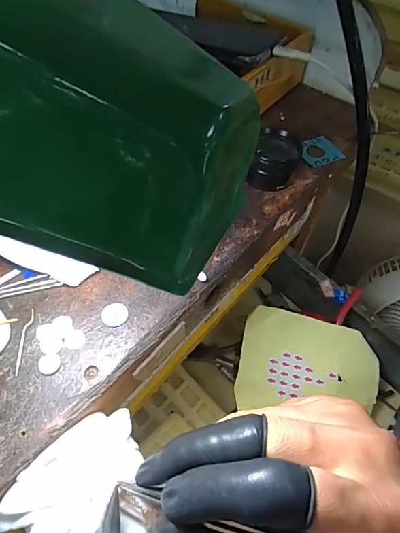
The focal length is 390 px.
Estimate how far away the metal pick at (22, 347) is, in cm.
21.2
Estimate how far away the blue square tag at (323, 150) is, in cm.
32.4
